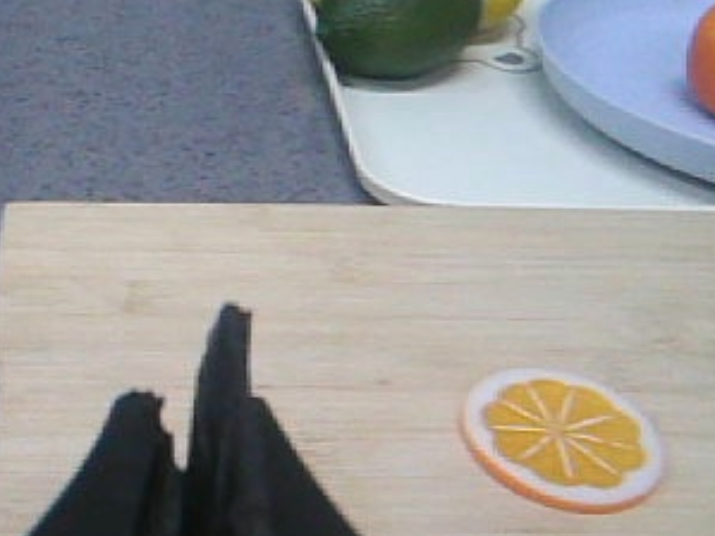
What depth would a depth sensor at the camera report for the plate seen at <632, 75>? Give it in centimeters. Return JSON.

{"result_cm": 62.8}

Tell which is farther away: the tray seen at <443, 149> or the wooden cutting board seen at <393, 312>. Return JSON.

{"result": "tray"}

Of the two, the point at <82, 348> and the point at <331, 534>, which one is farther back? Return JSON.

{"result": "point at <82, 348>"}

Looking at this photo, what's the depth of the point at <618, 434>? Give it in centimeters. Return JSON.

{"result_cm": 36.4}

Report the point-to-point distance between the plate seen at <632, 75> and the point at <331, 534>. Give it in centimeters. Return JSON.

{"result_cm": 56.7}

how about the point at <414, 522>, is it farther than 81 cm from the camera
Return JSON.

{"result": false}

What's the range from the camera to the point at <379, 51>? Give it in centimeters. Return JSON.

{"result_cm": 56.4}

